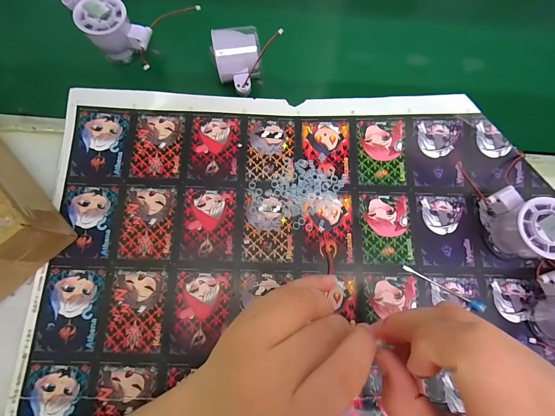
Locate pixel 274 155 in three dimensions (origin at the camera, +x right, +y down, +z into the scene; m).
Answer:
(-0.004, -0.064, 0.334)

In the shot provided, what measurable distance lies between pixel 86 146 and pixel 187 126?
12.0cm

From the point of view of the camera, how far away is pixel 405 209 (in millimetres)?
320

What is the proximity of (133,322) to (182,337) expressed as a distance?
0.05 meters

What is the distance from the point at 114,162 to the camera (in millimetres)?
325

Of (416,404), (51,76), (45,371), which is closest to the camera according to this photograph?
(416,404)

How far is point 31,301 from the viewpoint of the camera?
285mm

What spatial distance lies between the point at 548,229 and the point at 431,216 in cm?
9.7

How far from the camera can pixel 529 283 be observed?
0.30 metres

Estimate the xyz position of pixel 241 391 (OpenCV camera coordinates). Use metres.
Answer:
(-0.019, 0.095, 0.143)

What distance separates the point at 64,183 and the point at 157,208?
0.12 meters

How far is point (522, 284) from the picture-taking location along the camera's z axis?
30.4cm

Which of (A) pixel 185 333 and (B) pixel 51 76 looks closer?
(A) pixel 185 333

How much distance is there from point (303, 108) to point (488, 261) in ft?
0.91

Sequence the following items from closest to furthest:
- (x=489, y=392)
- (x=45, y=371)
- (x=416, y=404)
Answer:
(x=489, y=392) → (x=416, y=404) → (x=45, y=371)

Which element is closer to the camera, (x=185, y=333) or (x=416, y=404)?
(x=416, y=404)

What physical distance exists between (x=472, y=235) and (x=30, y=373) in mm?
481

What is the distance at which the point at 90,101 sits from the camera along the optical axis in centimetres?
34.5

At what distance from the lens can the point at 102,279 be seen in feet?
0.96

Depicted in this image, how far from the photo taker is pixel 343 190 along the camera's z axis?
0.32 metres

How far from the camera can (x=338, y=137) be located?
1.115ft

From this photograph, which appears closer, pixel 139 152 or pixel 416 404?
pixel 416 404

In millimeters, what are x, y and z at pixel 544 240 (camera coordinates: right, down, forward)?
(251, 31, 260)
